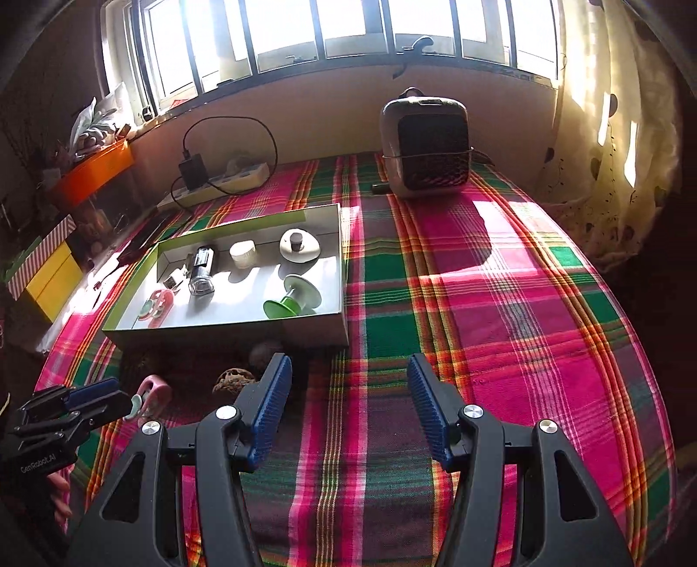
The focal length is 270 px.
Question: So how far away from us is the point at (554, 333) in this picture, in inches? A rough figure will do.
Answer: 6 inches.

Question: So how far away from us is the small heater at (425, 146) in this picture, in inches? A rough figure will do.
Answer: 11 inches.

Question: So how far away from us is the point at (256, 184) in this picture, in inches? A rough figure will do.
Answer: 17 inches.

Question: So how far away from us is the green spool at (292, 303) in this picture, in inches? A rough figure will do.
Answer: 7 inches.

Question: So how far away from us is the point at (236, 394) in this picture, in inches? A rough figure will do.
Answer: 6 inches.

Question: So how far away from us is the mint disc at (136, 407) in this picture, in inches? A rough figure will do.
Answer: 5 inches.

